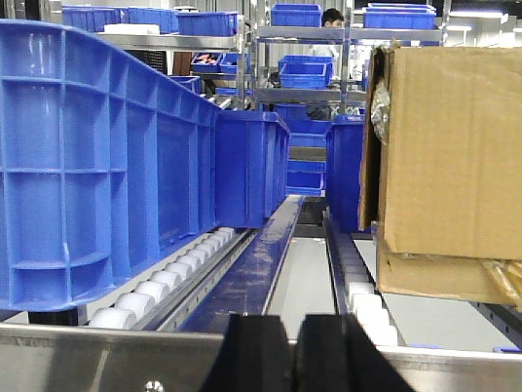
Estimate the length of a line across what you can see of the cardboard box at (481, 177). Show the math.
Physical span ≈ 19.2 cm
Endpoints: (481, 48), (481, 301)
Span in the image = 301 - 48 = 253 px
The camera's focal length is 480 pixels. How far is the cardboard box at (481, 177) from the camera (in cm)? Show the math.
Depth = focal length * physical span / span in the image = 480 * 19.2 / 253 = 36.4 cm
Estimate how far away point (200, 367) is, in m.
0.239
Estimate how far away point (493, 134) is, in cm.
36.0
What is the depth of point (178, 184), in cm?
50.6
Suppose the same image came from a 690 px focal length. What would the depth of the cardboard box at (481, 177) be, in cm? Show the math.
Depth = focal length * physical span / span in the image = 690 * 19.2 / 253 = 52.4 cm
